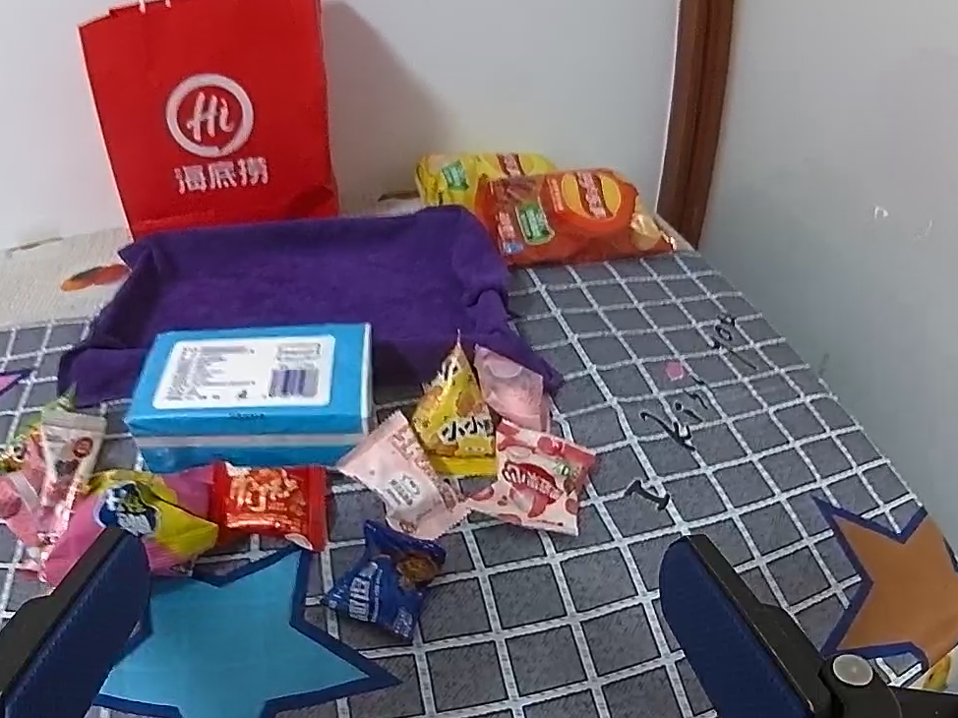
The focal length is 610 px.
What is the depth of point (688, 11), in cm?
61.6
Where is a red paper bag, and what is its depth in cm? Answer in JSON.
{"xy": [208, 86], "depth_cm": 50.3}
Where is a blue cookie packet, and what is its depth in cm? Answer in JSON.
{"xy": [383, 587], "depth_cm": 30.1}
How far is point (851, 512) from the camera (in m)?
0.325
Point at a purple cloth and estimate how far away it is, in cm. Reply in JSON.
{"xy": [427, 276], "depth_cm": 55.7}
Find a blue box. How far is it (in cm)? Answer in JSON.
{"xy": [246, 396], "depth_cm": 36.4}
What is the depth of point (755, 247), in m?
0.666
